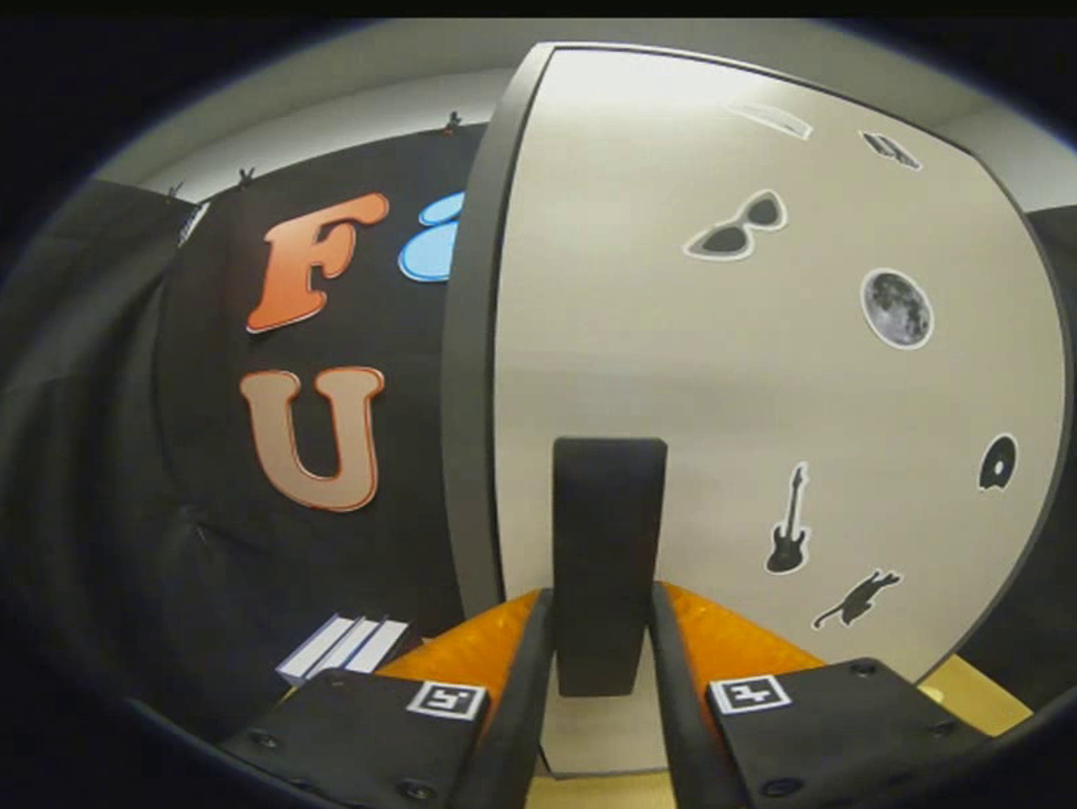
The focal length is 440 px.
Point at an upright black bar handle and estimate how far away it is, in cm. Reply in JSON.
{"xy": [608, 532], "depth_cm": 13.3}
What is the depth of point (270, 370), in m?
0.624
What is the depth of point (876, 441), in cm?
19.1
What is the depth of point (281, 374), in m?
0.625
